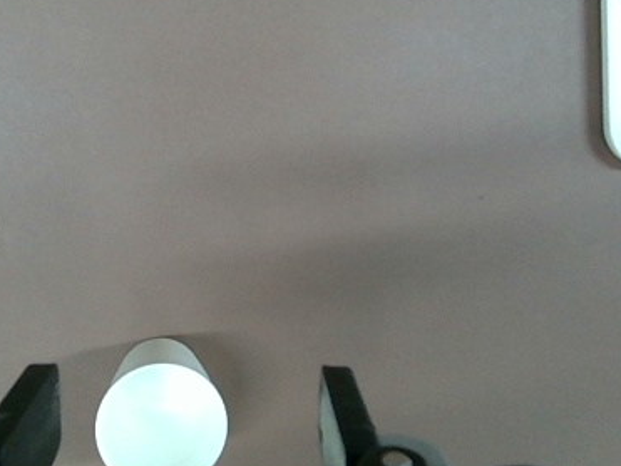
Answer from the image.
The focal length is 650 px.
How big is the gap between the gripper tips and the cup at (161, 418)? Close to 223 millimetres.
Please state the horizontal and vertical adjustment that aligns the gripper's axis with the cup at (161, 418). Go 28 millimetres left and 98 millimetres down.
